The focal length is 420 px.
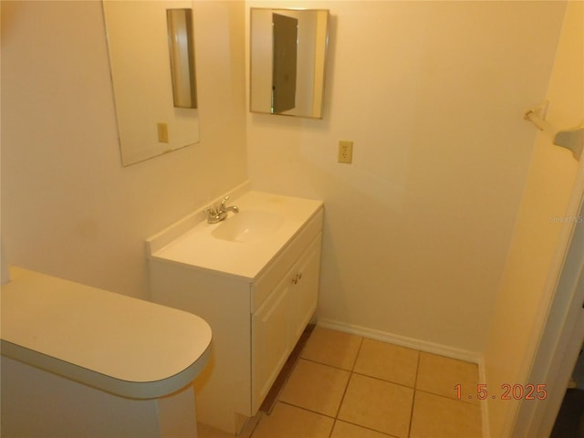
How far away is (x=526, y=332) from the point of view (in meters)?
1.52

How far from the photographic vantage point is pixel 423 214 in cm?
215

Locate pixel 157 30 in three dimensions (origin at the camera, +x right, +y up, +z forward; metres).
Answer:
(-0.49, 0.69, 1.55)

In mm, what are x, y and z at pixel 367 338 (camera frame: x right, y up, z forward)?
(448, -708, 2510)

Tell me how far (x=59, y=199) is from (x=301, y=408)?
1.42 metres

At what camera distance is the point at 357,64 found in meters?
2.01

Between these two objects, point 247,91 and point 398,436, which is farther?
point 247,91

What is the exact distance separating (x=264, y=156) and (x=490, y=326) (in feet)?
4.98

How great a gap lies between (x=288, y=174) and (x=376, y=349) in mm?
1114

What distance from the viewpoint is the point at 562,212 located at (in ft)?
4.40

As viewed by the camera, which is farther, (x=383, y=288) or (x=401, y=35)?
(x=383, y=288)

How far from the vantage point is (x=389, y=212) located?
2211 mm

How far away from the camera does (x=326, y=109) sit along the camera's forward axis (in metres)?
2.13

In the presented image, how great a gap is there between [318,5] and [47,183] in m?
1.44

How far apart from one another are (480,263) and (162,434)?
1770 mm

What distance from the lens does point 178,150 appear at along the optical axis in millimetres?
1748

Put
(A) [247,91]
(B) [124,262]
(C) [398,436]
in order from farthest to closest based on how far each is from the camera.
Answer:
(A) [247,91]
(C) [398,436]
(B) [124,262]

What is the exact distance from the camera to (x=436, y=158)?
2037 millimetres

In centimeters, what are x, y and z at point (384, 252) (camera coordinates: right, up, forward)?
(50, -18, 230)

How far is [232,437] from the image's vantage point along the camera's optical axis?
72.7 inches

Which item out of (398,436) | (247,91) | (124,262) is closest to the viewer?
(124,262)

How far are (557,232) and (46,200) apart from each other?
1.55m

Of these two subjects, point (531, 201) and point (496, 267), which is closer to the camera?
point (531, 201)
